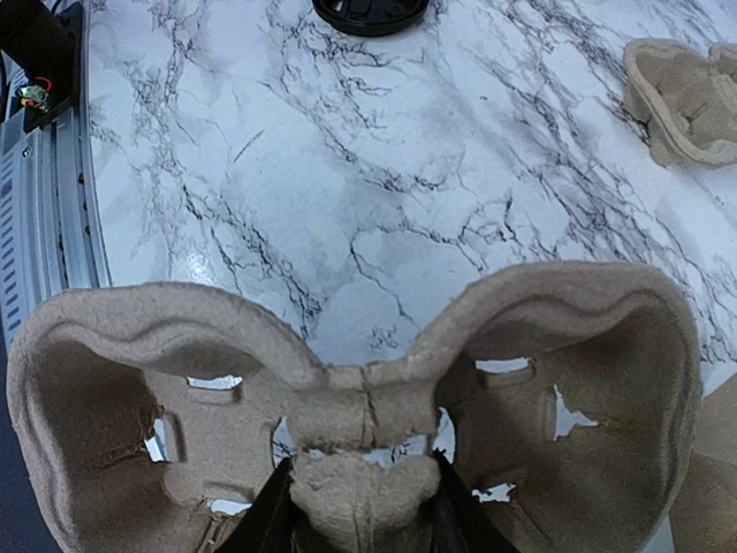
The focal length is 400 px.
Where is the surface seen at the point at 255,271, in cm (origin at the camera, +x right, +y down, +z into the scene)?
(-6.0, -0.1, 22.3)

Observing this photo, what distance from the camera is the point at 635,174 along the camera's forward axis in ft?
0.724

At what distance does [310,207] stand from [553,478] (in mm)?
186

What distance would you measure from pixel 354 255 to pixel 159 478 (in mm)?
150

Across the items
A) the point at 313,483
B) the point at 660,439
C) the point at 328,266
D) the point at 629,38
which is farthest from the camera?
the point at 629,38

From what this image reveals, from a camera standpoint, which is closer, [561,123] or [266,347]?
[266,347]

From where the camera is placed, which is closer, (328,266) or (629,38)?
(328,266)

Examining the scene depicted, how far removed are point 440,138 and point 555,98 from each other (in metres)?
0.096

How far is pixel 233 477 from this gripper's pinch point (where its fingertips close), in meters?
0.051

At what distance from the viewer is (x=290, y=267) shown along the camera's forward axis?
22.2cm

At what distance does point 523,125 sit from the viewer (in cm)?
23.4

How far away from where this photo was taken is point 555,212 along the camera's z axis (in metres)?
0.218

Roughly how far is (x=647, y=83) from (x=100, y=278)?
0.380m

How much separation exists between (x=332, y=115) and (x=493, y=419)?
20.6 cm

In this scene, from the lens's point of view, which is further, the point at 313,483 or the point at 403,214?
the point at 403,214

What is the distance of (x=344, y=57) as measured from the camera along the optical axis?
0.847 feet

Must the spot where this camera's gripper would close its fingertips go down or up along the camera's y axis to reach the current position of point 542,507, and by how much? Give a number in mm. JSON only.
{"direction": "down", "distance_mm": 27}

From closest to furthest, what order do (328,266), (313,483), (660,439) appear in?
1. (313,483)
2. (660,439)
3. (328,266)

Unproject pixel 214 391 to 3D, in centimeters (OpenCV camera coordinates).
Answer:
(-4.5, 3.7, 11.5)

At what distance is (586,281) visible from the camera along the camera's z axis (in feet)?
0.267

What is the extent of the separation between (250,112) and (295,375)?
0.230 metres

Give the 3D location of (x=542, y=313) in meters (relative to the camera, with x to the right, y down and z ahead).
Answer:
(0.041, 0.009, 0.083)

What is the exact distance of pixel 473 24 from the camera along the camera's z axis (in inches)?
10.23

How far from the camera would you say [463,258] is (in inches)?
8.49

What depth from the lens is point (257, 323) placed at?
74mm

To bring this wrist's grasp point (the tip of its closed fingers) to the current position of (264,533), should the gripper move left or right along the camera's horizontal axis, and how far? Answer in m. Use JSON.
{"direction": "left", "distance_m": 0.018}

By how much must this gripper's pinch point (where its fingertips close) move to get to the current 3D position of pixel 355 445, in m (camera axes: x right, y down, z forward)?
(-0.002, -0.017, -0.017)
